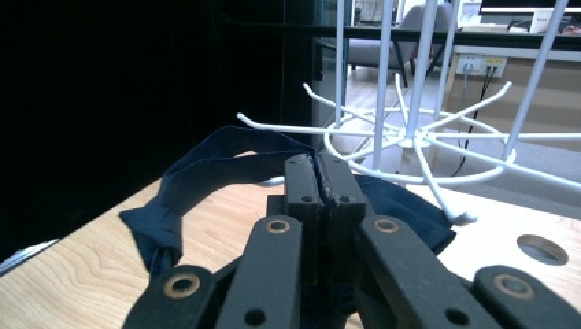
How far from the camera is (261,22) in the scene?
4.329ft

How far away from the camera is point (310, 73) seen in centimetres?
141.4

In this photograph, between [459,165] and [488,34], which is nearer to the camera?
[488,34]

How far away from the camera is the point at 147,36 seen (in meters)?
1.09

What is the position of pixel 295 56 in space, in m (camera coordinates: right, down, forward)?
(0.024, -0.484, 1.343)

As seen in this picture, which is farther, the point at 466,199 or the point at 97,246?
the point at 466,199

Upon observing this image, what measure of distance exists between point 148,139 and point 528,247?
4.026ft

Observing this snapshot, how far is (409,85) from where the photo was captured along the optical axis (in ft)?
10.25

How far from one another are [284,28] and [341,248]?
125.5cm

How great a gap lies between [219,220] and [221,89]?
42.57 inches

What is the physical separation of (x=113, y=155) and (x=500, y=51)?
154.4 centimetres

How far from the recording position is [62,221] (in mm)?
967

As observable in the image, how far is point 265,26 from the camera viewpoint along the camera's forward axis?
122.6 centimetres

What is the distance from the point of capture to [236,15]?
1316mm

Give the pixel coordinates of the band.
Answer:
(207, 165)

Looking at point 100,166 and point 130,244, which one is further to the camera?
point 100,166

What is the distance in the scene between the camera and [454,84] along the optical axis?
4.274ft

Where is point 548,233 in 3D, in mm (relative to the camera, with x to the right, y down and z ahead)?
(332, 89, 379)
